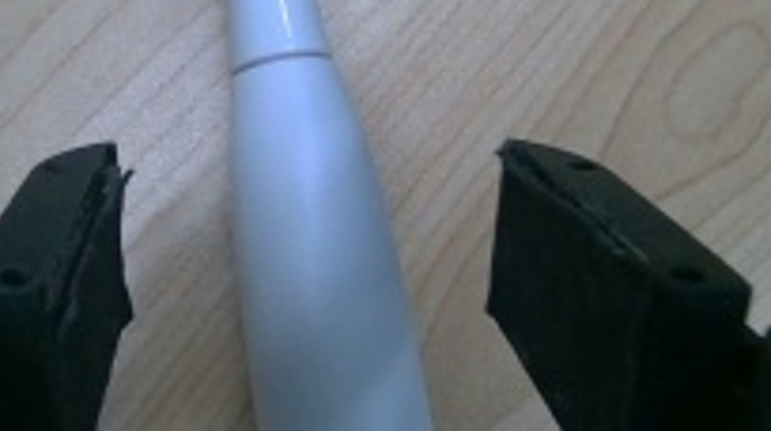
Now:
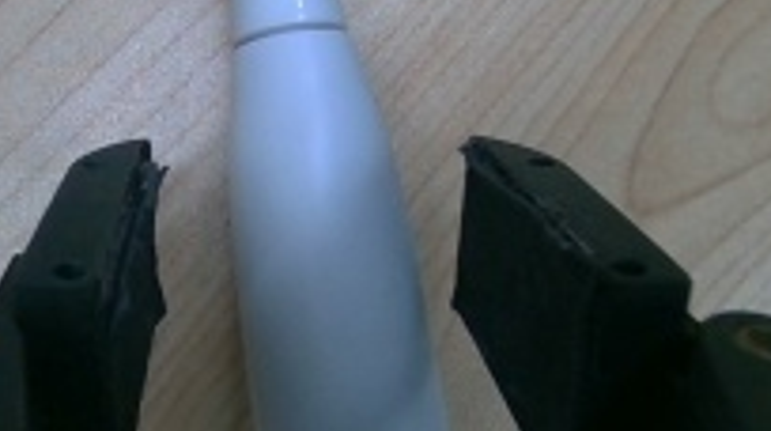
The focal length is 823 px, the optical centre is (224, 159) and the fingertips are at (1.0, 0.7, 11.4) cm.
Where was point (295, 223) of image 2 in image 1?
[289, 234]
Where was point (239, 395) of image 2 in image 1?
[243, 389]
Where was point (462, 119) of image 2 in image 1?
[440, 137]
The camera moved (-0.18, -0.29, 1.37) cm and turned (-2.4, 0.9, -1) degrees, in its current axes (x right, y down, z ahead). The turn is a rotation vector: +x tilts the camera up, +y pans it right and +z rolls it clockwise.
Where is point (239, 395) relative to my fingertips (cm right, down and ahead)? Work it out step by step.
Same point in image 1: (243, 389)
Lens distortion: small
Corrected for the turn = (243, 389) rotated by (2.4, -0.9, 1) degrees = (226, 352)
Disparity in y = 352 − 395 = -43 px
Pixels from centre = 352 − 159 = 193 px
Depth = (focal length × move down − pixels from centre × move ahead) / disparity = (823 × (-0.29) − 193 × 1.37) / (-43) = (-238.67 − 264.41) / (-43) = -503.08 / (-43) = 11.7 cm
Right of the camera = (x − centre x) × depth / focal length = (239 − 224) × 11.7 / 823 = 0.2 cm
Down from the camera = (y − centre y) × depth / focal length = (395 − 159) × 11.7 / 823 = 3.4 cm
From the fingertips = (right, down, depth) − fingertips = (0.2, 3.4, 11.7) − (1.0, 0.7, 11.4) = (-0.8, 2.7, 0.3) cm
Between the fingers? no
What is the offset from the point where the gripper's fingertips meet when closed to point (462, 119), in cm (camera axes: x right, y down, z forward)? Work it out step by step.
Same point in image 1: (440, 137)
Lens distortion: small
Corrected for the turn = (440, 137) rotated by (2.4, -0.9, 1) degrees = (427, 106)
Disparity in x = 427 − 462 = -35 px
Pixels from centre = 427 − 224 = 203 px
Depth = (focal length × move right − pixels from centre × move ahead) / disparity = (823 × (-0.18) − 203 × 1.37) / (-35) = (-148.14 − 278.11) / (-35) = -426.25 / (-35) = 12.2 cm
Right of the camera = (x − centre x) × depth / focal length = (462 − 224) × 12.2 / 823 = 3.5 cm
Down from the camera = (y − centre y) × depth / focal length = (119 − 159) × 12.2 / 823 = -0.6 cm
From the fingertips = (right, down, depth) − fingertips = (3.5, -0.6, 12.2) − (1.0, 0.7, 11.4) = (2.5, -1.3, 0.8) cm
Between the fingers? maybe
